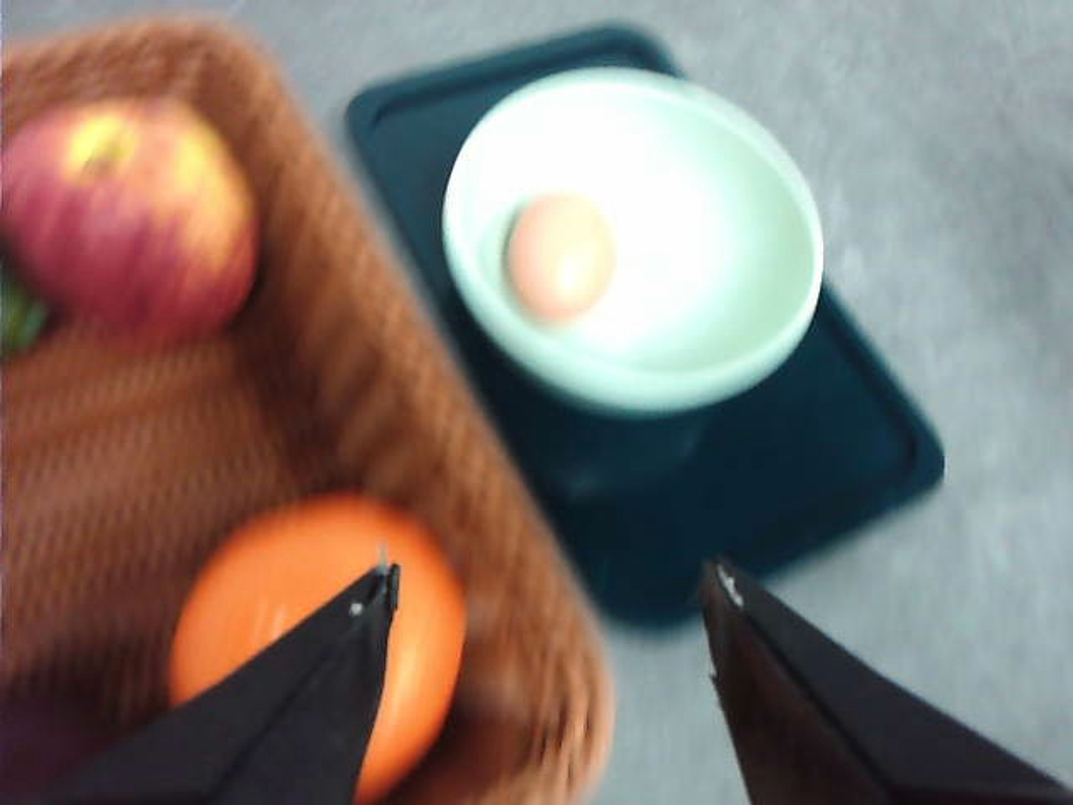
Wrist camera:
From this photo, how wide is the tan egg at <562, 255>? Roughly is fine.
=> approx. 4 centimetres
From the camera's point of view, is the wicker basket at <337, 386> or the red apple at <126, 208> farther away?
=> the wicker basket
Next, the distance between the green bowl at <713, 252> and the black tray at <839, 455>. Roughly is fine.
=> approx. 10 centimetres
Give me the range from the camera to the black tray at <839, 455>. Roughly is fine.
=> approx. 32 centimetres
